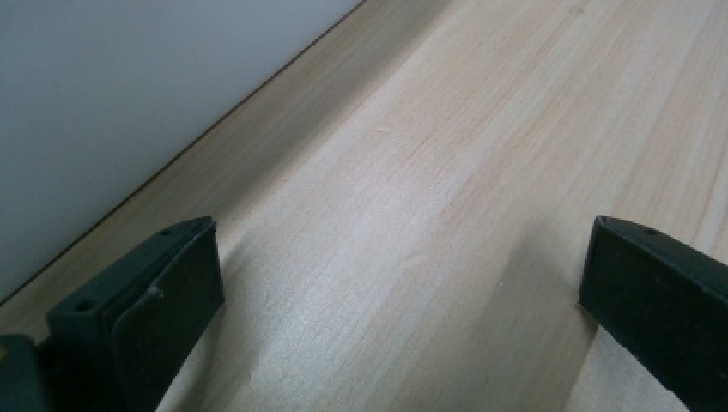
Question: How far back from the lens is the spot at pixel column 627, row 64?
A: 3.4 inches
B: 5.3 inches
C: 12.6 inches
D: 8.2 inches
Answer: B: 5.3 inches

Question: The spot at pixel column 325, row 76 is how far from the camera?
A: 8.6 inches
B: 5.1 inches
C: 3.1 inches
Answer: B: 5.1 inches

Question: Which is closest to the camera between the spot at pixel column 294, row 332 and the spot at pixel column 378, row 30?
A: the spot at pixel column 378, row 30
B: the spot at pixel column 294, row 332
Answer: B: the spot at pixel column 294, row 332

Question: Tell me the distance from the camera to the spot at pixel column 311, row 347.
A: 3.5 inches
B: 2.0 inches
Answer: A: 3.5 inches

